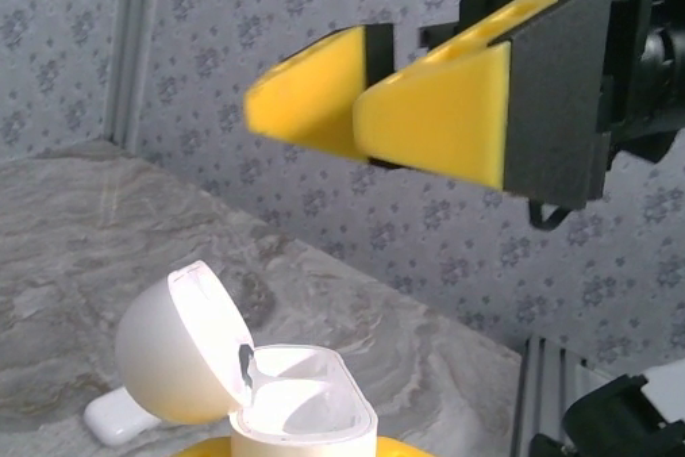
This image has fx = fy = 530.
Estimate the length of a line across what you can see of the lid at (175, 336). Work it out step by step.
True size ≈ 2.1 cm
Edges: (148, 288), (220, 417)
Size in the image = √((220 - 148)² + (417 - 288)²) = 148 px
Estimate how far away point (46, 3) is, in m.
0.68
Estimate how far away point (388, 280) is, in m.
0.81
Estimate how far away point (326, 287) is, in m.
0.69
